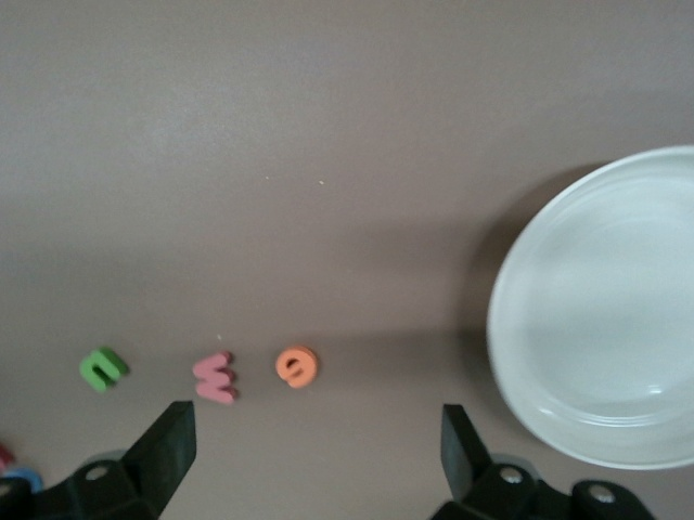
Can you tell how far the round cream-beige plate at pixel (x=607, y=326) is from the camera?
0.267 m
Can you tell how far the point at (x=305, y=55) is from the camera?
0.244 m
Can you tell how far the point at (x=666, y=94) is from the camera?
0.241 m
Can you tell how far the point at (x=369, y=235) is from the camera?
0.264 m
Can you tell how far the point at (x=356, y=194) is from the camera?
0.259 m
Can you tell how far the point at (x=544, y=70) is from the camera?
0.241 m
